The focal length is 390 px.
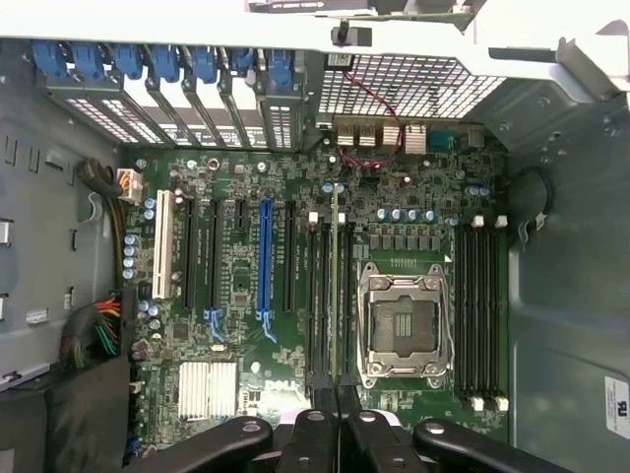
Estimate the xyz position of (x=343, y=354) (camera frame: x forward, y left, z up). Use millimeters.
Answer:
(318, -24, -93)

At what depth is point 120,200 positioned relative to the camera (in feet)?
1.008

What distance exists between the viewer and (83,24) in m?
0.174

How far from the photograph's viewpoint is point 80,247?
0.878 feet

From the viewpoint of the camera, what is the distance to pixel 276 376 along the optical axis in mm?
315

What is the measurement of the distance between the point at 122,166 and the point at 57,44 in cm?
12.8

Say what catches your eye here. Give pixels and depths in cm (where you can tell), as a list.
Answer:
- ram (335,287)
- CPU socket (406,320): 32.1 cm

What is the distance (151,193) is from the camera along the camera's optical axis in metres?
0.321

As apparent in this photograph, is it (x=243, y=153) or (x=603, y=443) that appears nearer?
(x=603, y=443)

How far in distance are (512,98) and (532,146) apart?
1.87 inches

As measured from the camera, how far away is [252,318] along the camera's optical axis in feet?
1.041

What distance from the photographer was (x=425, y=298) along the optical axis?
0.319 meters

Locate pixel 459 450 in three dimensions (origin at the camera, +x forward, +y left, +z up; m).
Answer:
(0.084, -0.032, -0.046)

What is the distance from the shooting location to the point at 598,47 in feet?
0.627

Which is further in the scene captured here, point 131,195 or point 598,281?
point 131,195

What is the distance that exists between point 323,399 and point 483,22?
0.393 meters

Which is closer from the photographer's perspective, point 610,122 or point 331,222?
point 610,122

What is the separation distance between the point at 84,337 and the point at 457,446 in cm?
24.6
